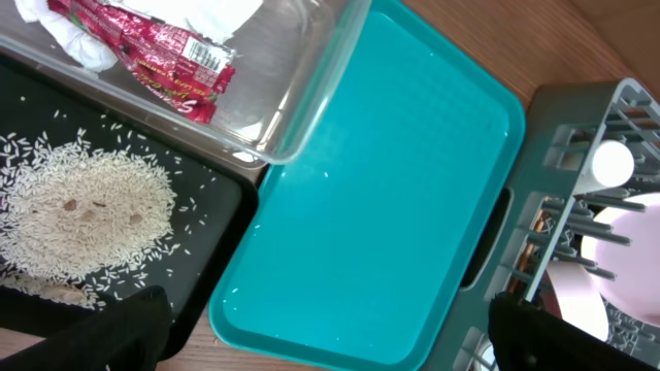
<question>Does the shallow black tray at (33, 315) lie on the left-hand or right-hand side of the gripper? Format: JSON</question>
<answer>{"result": "left"}</answer>
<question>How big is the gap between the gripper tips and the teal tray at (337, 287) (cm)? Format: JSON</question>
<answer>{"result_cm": 31.8}</answer>
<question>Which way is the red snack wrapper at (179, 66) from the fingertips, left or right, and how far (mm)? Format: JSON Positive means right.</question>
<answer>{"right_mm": -125}</answer>
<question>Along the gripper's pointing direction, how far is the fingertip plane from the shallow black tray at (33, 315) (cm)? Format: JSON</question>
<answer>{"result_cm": 13.8}</answer>
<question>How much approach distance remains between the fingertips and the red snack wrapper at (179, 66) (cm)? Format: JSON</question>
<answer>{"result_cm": 21.9}</answer>
